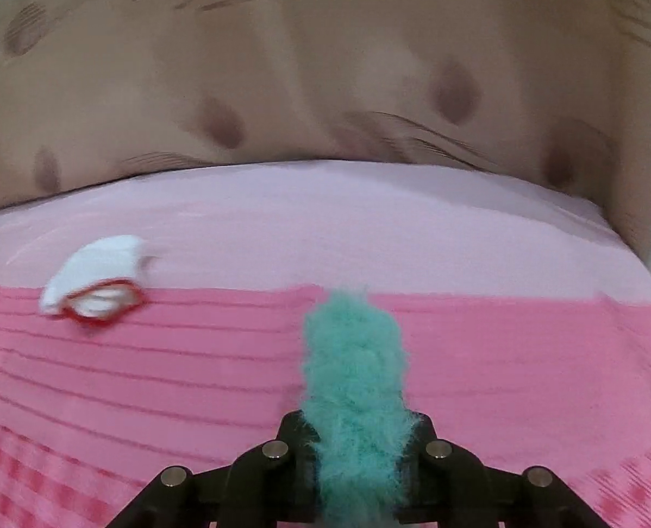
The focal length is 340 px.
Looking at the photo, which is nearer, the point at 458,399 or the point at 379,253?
the point at 458,399

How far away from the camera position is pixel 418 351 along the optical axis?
17.5 centimetres

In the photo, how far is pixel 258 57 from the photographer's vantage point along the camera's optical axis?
0.948ft

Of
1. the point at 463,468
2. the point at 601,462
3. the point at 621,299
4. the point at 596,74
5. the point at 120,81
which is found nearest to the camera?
the point at 463,468

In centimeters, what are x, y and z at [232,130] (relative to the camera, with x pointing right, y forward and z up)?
(-10.6, 34.6, 15.1)

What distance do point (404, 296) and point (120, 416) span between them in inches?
7.32

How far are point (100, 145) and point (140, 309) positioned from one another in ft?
0.965

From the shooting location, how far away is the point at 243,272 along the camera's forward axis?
0.762 feet

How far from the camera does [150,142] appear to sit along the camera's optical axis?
1.161 feet

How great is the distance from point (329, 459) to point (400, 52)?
353 millimetres

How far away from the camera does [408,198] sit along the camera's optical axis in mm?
303

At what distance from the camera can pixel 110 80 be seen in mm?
301

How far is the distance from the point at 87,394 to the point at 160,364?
0.180 ft

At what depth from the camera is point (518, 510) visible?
52 millimetres

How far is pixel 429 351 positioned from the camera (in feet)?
0.572

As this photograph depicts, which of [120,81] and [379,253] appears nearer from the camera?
[379,253]

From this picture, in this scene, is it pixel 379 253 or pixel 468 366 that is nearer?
pixel 468 366

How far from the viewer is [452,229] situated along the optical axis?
26.7cm

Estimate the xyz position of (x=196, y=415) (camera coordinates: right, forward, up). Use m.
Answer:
(-0.066, 0.146, -0.073)

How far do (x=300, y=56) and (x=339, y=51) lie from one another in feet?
0.129

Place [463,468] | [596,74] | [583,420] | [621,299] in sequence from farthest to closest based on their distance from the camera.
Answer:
[596,74] → [621,299] → [583,420] → [463,468]

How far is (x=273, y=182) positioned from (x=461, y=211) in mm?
186

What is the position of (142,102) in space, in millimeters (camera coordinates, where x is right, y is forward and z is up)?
(-220, 322, 196)
